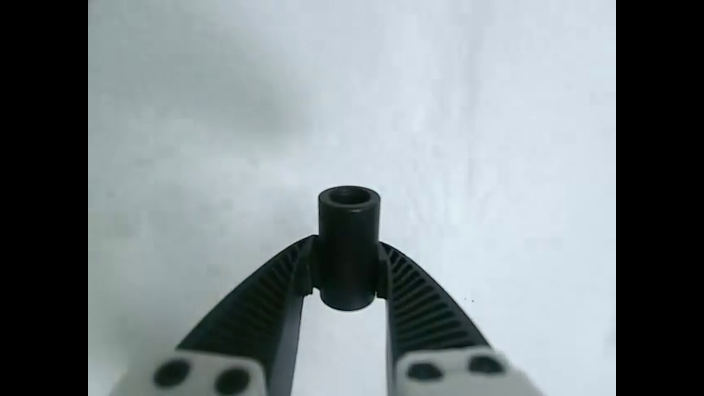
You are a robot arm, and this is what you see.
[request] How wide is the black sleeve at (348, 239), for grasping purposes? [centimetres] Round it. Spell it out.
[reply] two centimetres
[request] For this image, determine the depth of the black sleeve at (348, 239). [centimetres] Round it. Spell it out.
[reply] twelve centimetres
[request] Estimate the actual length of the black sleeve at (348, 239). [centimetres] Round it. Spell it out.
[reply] four centimetres
